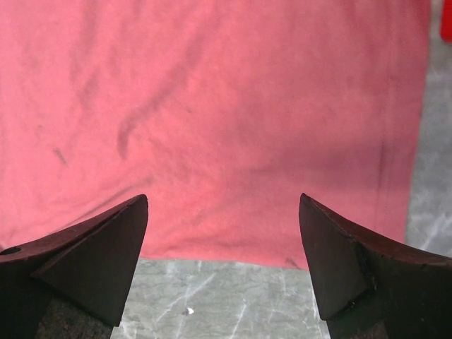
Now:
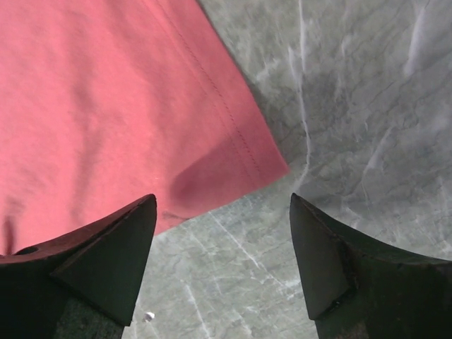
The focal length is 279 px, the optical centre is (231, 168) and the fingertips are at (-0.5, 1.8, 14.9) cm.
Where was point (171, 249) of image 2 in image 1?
[256, 277]
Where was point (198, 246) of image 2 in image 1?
[280, 285]
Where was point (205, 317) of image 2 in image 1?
[239, 331]
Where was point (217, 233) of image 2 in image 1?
[304, 284]
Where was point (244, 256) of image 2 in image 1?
[310, 306]
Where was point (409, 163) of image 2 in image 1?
out of view
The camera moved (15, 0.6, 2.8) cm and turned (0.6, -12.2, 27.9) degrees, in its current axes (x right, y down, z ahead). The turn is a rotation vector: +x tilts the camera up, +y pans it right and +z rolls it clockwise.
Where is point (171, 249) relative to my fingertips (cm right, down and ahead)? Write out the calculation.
In image 1: (256, 277)
Lens distortion: small
Corrected for the turn = (256, 277) rotated by (-0.6, 12.2, -27.9) degrees = (369, 246)
Disparity in x = 369 - 171 = 198 px
Pixels from centre = 369 - 231 = 138 px
Depth = (focal length * move right - pixels from centre * move ahead) / disparity = (279 * 15 - 138 * 2.8) / 198 = (4185 - 386.4) / 198 = 3798.6 / 198 = 19.2 cm
Right of the camera = (x - centre x) * depth / focal length = (171 - 231) * 19.2 / 279 = -4.1 cm
Down from the camera = (y - centre y) * depth / focal length = (249 - 168) * 19.2 / 279 = 5.6 cm
Offset = (right, down, depth) - fingertips = (-4.1, 5.6, 19.2) - (-0.5, 1.8, 14.9) = (-3.6, 3.8, 4.3) cm
Between the fingers? no
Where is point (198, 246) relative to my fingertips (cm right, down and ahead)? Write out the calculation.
In image 1: (280, 285)
Lens distortion: small
Corrected for the turn = (280, 285) rotated by (-0.6, 12.2, -27.9) degrees = (399, 244)
Disparity in x = 399 - 198 = 201 px
Pixels from centre = 399 - 231 = 168 px
Depth = (focal length * move right - pixels from centre * move ahead) / disparity = (279 * 15 - 168 * 2.8) / 201 = (4185 - 470.4) / 201 = 3714.6 / 201 = 18.5 cm
Right of the camera = (x - centre x) * depth / focal length = (198 - 231) * 18.5 / 279 = -2.2 cm
Down from the camera = (y - centre y) * depth / focal length = (246 - 168) * 18.5 / 279 = 5.2 cm
Offset = (right, down, depth) - fingertips = (-2.2, 5.2, 18.5) - (-0.5, 1.8, 14.9) = (-1.7, 3.4, 3.6) cm
Between the fingers? no
